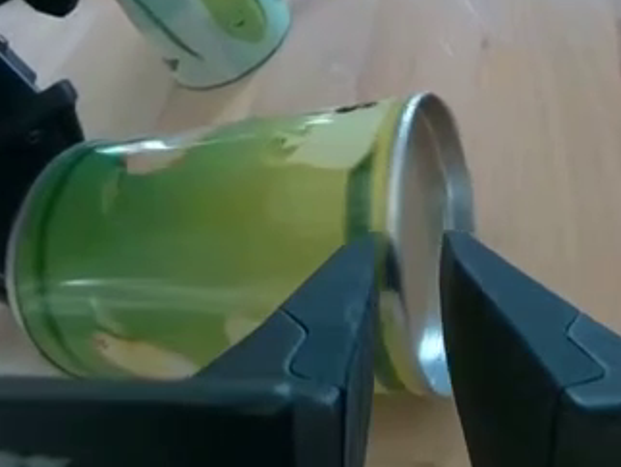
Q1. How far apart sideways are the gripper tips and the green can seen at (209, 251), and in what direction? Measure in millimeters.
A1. left 37 millimeters

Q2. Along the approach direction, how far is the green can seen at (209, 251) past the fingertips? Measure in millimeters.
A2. 10 millimeters

